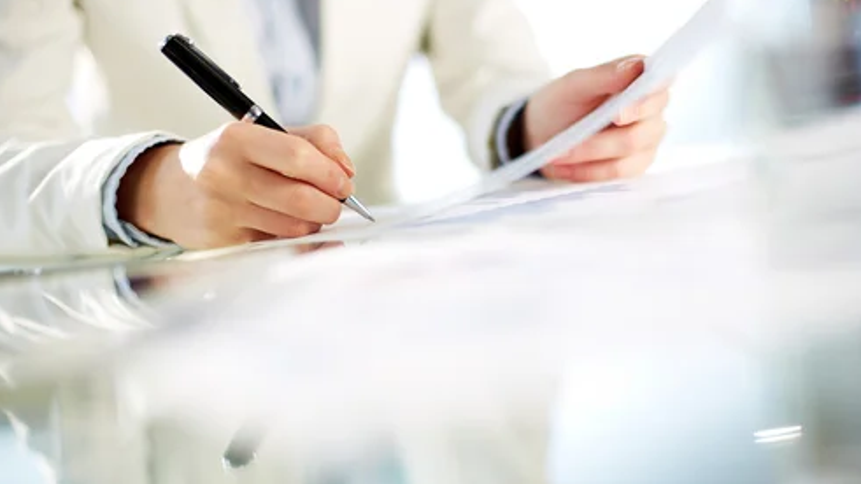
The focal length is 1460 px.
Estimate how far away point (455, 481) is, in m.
0.38
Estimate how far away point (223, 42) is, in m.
0.93
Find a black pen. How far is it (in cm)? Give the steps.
Location: (228, 93)
Edges: (165, 39), (374, 221)
Size in pixels = sqrt((374 - 165)^2 + (221 - 39)^2) = 277 px
Actual size ≈ 13.2 cm
Distance = focal length * actual size / size in pixels = 1460 * 13.2 / 277 = 69.6 cm
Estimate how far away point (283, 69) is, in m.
0.99
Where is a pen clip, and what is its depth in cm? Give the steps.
Location: (202, 58)
Edges: (170, 35), (239, 86)
Size in pixels = sqrt((239 - 170)^2 + (86 - 35)^2) = 86 px
Actual size ≈ 4.0 cm
Distance = focal length * actual size / size in pixels = 1460 * 4.0 / 86 = 67.9 cm
